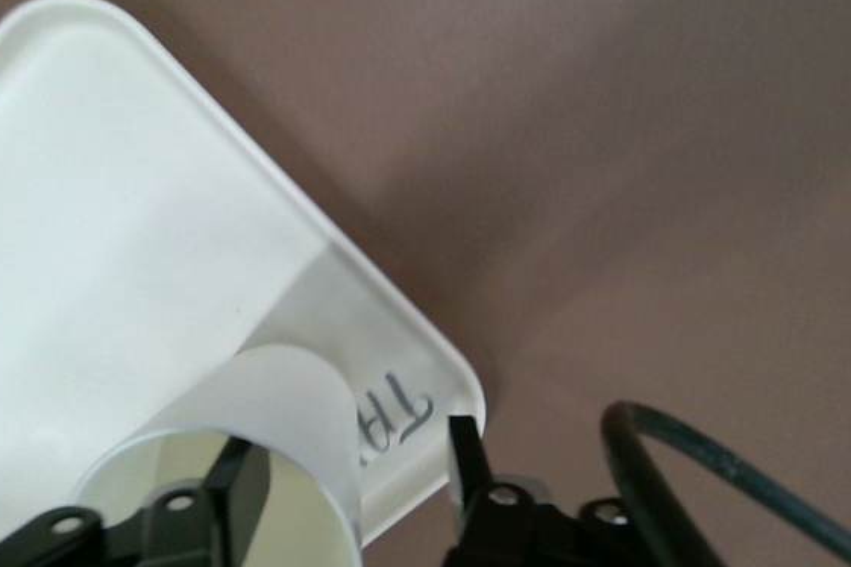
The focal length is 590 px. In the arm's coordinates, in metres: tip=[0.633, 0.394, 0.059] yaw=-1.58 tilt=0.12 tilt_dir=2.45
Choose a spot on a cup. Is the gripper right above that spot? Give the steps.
Cup: pixel (284, 416)
Spot straight below the gripper: (356, 443)
Gap right in the image ≈ -0.017 m
Gap up in the image ≈ 0.013 m
Image right, in the arm's axes = (cos(yaw), sin(yaw)) = (cos(-1.58), sin(-1.58)) = (-0.009, -1.000)
Image up, in the arm's axes = (-sin(yaw), cos(yaw)) = (1.000, -0.009)
Move = gap right × image right + gap up × image up = -0.017 × (-0.009, -1.000) + 0.013 × (1.000, -0.009) = (0.013, 0.017) m
New position = tip + move = (0.633, 0.394) + (0.013, 0.017) = (0.646, 0.411) m
Distance to move = √(0.013² + 0.017²) = 0.021 m
Lined up (within 0.02 m)? 0.021 ≥ 0.02, so no
